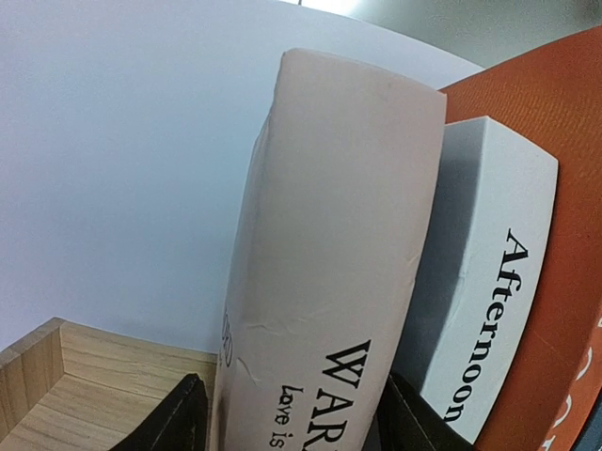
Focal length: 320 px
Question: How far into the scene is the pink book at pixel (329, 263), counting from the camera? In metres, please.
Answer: ~0.066 metres

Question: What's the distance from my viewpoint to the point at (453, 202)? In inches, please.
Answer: ~3.3 inches

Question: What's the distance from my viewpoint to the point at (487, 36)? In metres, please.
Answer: ~0.516 metres

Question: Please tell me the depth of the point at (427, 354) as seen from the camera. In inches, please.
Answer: ~3.2 inches

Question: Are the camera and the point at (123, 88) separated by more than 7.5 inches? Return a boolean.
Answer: true

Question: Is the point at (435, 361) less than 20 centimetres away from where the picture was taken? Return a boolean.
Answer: true

